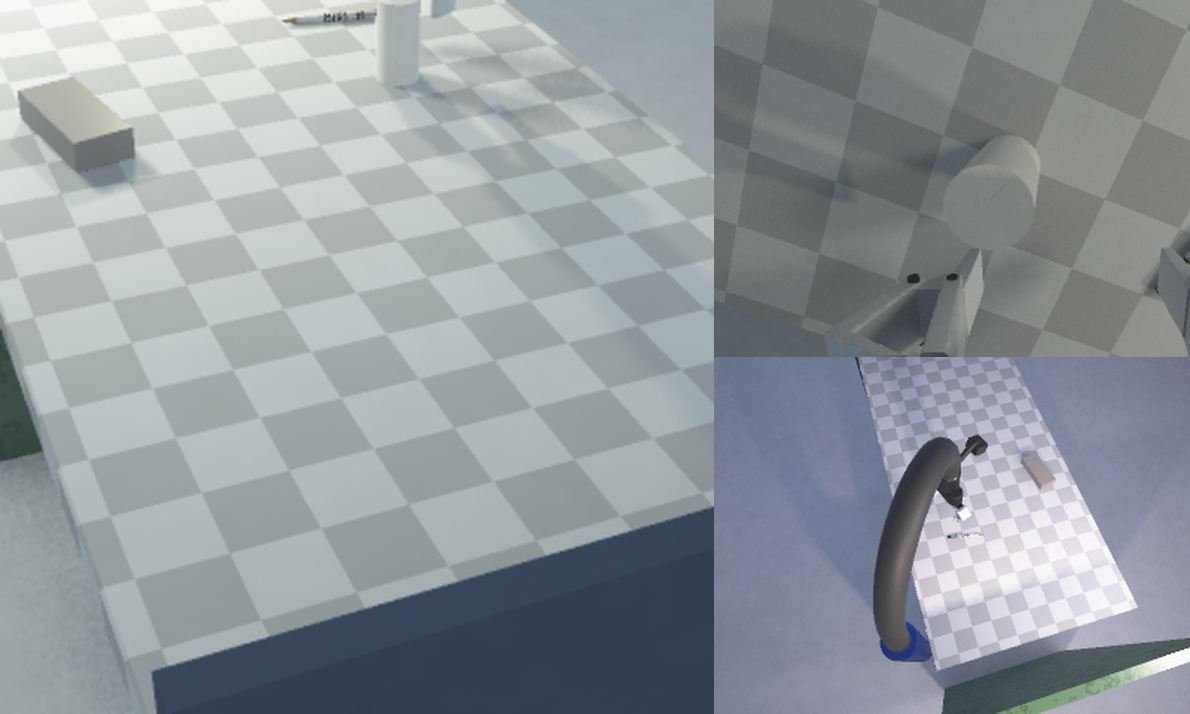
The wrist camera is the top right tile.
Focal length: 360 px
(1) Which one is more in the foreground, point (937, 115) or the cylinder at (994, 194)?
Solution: cylinder at (994, 194)
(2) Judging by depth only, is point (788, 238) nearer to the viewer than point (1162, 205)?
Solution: No
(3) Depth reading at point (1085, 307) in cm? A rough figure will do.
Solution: 21
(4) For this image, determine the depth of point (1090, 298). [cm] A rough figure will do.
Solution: 21
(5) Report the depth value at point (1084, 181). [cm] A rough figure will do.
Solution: 19
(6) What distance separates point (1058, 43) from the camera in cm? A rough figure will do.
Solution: 18
